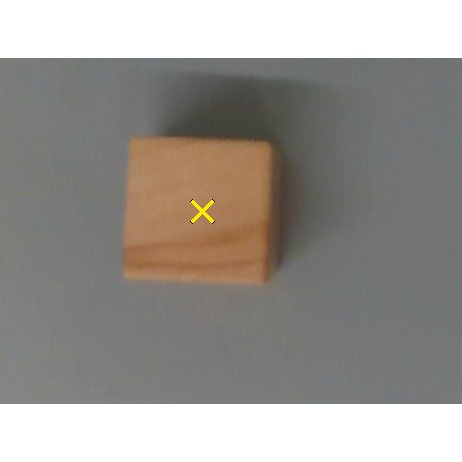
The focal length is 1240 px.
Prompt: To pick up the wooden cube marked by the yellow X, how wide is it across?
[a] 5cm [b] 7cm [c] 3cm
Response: [a]

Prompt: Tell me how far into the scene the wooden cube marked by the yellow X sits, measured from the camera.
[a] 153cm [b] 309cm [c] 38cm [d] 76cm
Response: [c]

